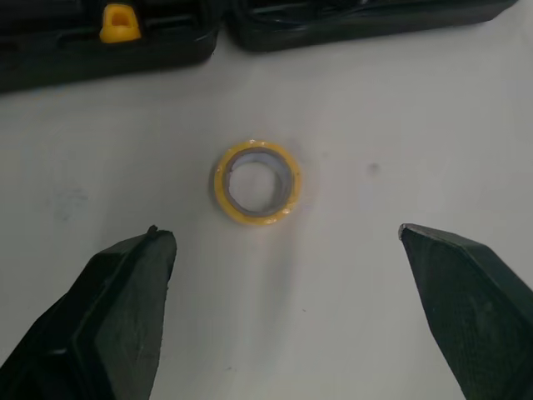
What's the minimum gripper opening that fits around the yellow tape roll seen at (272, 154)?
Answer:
4.8 centimetres
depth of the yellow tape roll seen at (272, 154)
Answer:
18.7 centimetres
